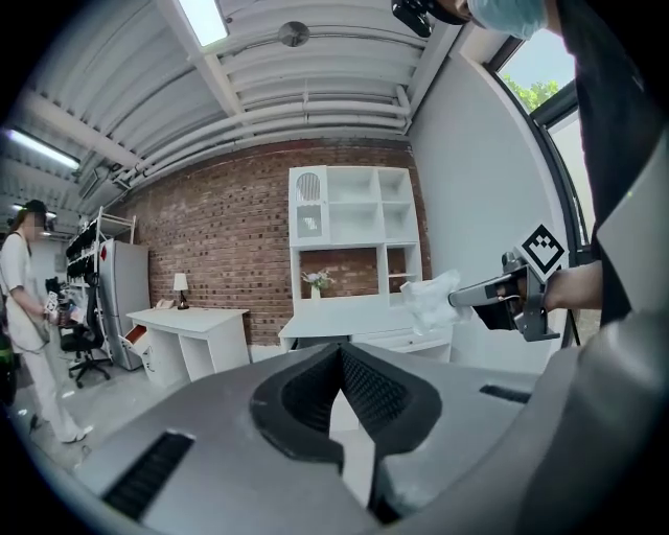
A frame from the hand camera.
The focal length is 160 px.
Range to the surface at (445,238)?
128.1 centimetres
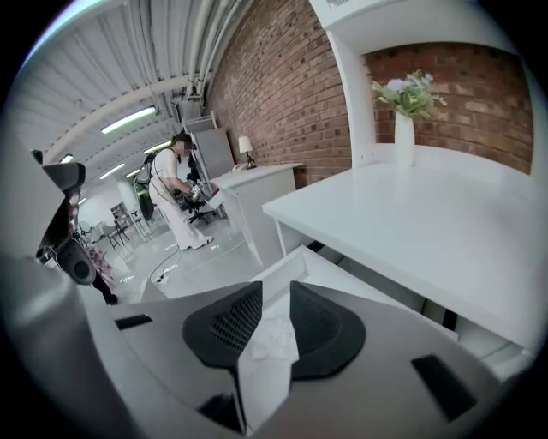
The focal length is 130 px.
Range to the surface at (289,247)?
31.0 centimetres
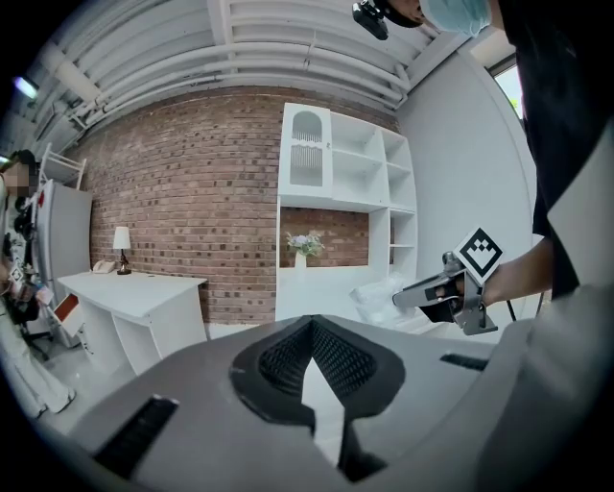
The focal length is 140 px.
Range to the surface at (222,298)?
95.9 centimetres
